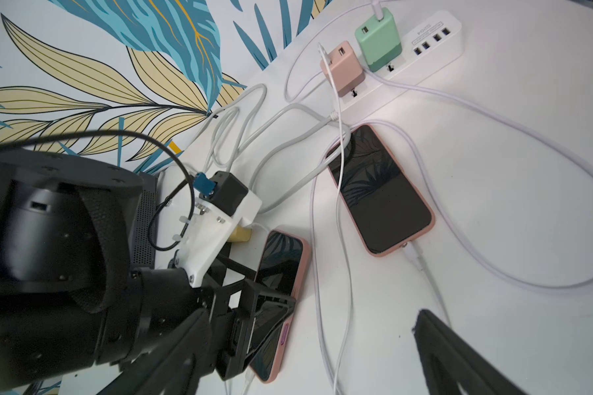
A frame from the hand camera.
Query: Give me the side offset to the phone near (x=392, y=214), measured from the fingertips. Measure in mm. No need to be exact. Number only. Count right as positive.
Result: 83
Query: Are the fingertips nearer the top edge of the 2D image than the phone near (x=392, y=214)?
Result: no
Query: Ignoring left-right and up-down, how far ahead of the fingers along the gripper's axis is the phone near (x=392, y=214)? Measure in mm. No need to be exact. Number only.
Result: 136
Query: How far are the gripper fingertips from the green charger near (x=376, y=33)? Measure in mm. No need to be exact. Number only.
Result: 273
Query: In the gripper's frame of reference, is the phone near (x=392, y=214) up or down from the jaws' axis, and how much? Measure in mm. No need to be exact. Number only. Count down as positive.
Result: 33
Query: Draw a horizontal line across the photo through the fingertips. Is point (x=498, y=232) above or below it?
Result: above
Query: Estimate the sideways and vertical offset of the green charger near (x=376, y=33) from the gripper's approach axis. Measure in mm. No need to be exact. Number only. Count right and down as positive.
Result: (70, -127)
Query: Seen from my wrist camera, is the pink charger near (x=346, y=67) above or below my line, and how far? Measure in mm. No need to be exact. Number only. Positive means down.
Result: -96
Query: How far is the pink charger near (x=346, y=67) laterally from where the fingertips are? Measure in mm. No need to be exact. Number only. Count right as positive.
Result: 39
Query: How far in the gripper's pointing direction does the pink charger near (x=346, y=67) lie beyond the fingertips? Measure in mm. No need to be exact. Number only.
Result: 238
